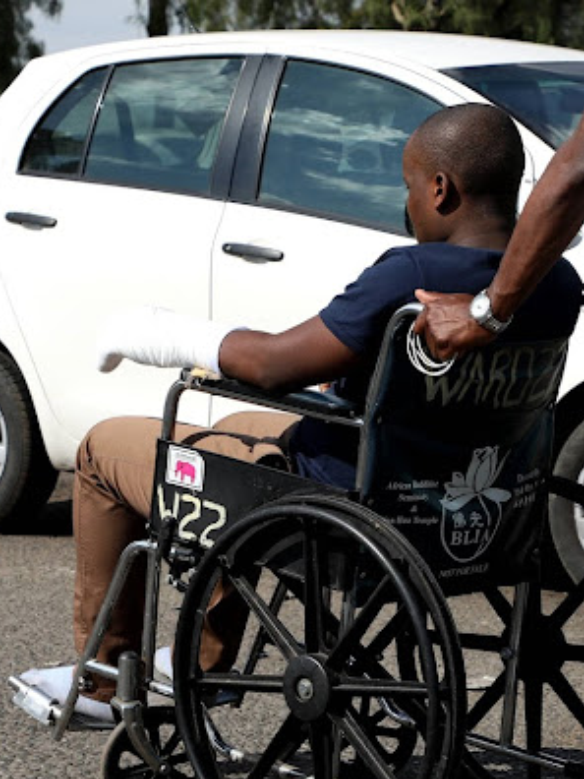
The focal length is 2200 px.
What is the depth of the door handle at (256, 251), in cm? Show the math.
Endpoints: (220, 248), (283, 258)
Physical size: about 19.2 cm
Size in pixels = sqrt((283 - 220)^2 + (258 - 248)^2) = 64 px
Depth = focal length * physical size / size in pixels = 2200 * 19.2 / 64 = 660.0 cm
